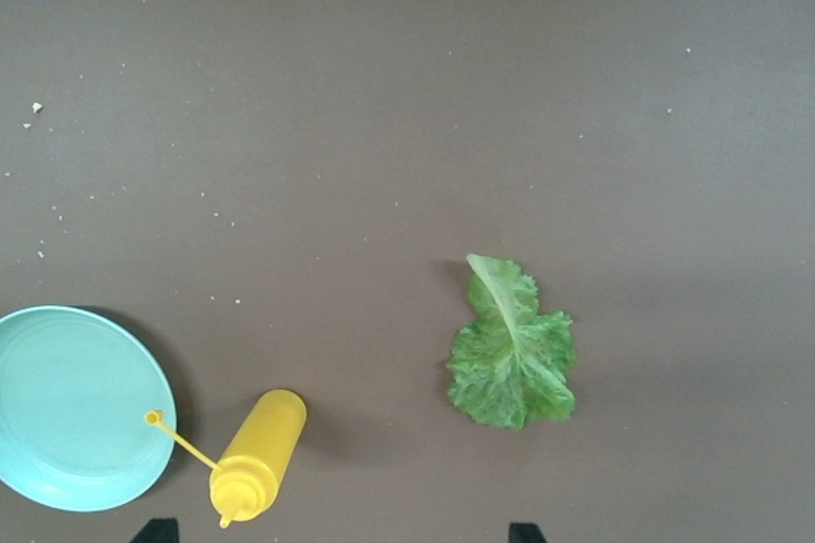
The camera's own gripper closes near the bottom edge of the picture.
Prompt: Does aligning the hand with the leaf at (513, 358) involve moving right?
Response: Yes

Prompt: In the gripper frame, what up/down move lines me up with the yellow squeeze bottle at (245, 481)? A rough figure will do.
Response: The gripper should go 65 mm down.

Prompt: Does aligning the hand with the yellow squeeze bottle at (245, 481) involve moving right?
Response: No

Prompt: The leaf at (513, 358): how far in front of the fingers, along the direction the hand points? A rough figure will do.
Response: I'd say 322 mm.

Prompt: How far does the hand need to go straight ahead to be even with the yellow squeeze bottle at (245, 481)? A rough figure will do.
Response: Something like 205 mm.

